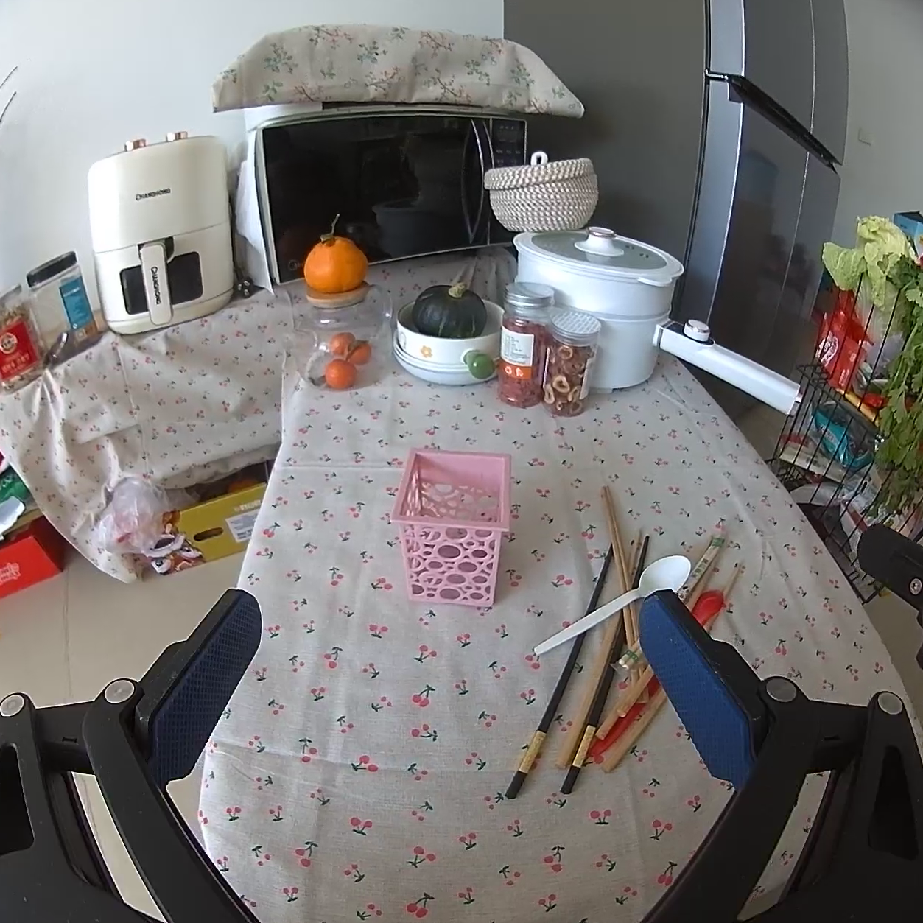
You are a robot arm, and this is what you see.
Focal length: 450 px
wondering how long the pink openwork utensil holder is
Measure in centimeters. No need to be exact. Answer: Probably 12 centimetres.
Does the pink openwork utensil holder measure less than 10 centimetres from side to side? Answer: yes
How wide should I open the fingers to get around the dark squash near [443, 311], in centimeters? No need to be exact. Answer: Around 10 centimetres across.
What distance separates the dark squash near [443, 311] from the white spoon near [664, 573], in centimeters? No need to be exact. Answer: I get 41 centimetres.
Depth-wise, which is further back, the microwave or the white spoon? Answer: the microwave
Who's farther from the camera here, the dark squash near [443, 311] or the pink openwork utensil holder? Answer: It's the dark squash.
Not the pixel distance, the real one: how far is the microwave near [398, 174] from the pink openwork utensil holder near [460, 553], in centimeters? No need to be exact. Answer: I'd say 58 centimetres.
